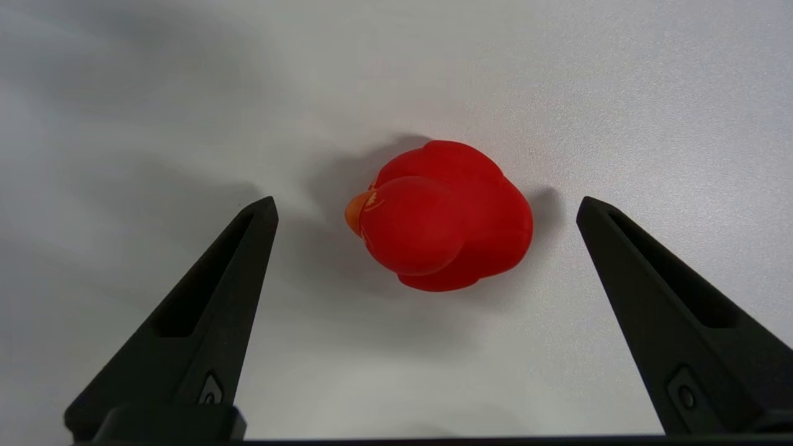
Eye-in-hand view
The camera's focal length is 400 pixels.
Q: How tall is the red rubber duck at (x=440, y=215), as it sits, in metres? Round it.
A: 0.04
